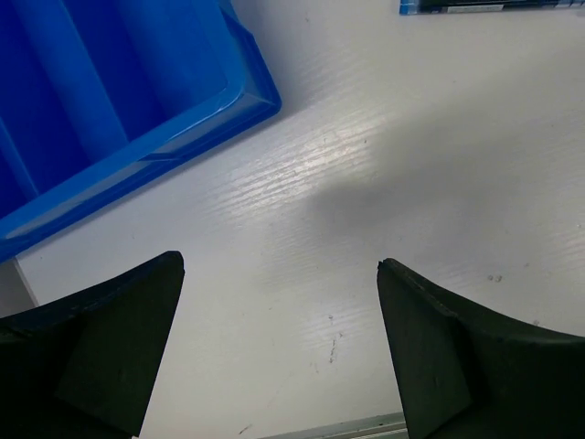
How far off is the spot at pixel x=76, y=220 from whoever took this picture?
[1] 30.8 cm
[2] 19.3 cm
1
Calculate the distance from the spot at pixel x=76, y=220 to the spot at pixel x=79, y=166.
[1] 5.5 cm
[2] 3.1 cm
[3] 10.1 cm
1
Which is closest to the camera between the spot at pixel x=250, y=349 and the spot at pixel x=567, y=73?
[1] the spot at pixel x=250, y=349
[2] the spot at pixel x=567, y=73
2
